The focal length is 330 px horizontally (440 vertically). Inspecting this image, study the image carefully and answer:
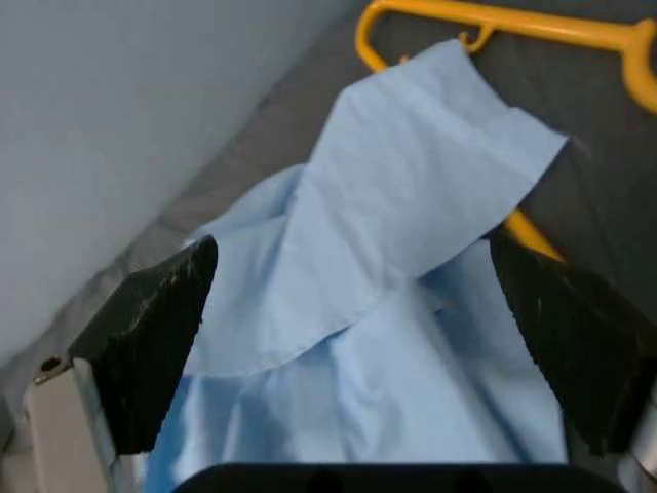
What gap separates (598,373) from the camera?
7.9cm

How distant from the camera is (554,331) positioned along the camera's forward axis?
0.302ft

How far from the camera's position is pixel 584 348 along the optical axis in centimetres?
8.3

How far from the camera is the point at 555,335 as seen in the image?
3.61 inches

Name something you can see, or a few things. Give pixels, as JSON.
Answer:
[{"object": "blue shirt", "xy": [358, 340]}]

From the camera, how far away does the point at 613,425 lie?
7.6cm

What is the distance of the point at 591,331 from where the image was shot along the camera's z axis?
80 mm
